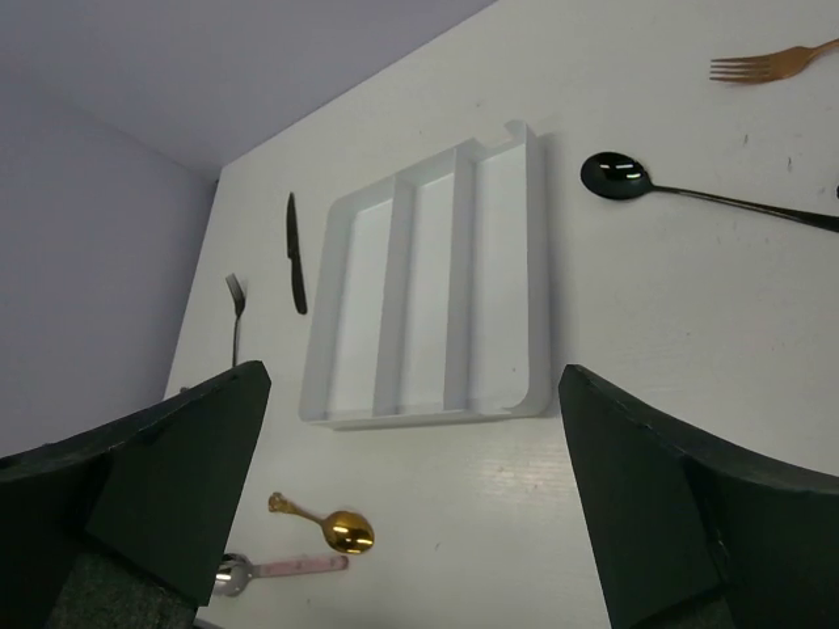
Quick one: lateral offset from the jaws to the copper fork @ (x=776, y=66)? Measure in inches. 9.9 in right
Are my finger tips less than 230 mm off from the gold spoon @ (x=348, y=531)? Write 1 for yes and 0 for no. 0
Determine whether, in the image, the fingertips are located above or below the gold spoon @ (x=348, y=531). Above
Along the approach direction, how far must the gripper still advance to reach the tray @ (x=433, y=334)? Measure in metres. 0.216 m
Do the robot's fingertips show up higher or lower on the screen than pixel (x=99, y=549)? Higher
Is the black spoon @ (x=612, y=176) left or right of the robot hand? Right
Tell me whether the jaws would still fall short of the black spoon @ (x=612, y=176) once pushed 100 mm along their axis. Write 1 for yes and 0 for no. 1
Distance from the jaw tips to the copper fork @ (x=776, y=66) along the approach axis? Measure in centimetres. 28.9 cm
